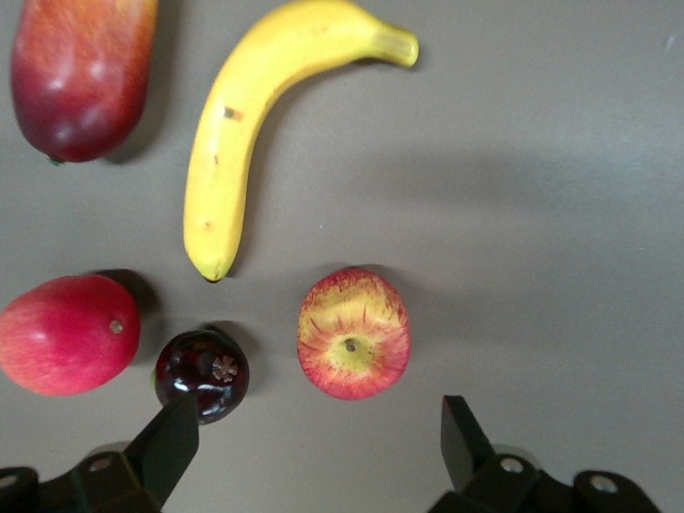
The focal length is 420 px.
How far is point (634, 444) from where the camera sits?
301 millimetres

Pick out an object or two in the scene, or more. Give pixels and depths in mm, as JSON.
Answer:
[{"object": "small dark round fruit", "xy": [202, 372], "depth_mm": 252}, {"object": "pinkish-red round fruit", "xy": [67, 333], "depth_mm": 235}, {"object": "apple", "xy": [355, 333], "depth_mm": 227}]

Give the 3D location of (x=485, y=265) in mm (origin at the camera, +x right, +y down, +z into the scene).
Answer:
(94, 3, 276)

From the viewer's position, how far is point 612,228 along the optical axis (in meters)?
0.265

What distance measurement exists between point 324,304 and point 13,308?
0.181 meters

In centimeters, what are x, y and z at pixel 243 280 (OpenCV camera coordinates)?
(-7.1, 1.4, 28.9)

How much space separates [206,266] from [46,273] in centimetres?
13.5

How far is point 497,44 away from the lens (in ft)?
0.799

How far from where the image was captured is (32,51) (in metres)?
0.206

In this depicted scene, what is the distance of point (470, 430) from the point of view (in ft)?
0.407

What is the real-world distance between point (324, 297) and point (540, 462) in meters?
0.218

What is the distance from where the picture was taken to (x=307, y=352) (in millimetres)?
232

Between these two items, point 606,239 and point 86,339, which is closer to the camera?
point 86,339

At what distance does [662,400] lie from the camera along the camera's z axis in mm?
292

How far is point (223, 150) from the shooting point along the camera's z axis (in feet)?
0.757

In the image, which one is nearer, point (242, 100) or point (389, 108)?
point (242, 100)

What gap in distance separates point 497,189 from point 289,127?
5.45 inches

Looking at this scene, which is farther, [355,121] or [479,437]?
[355,121]
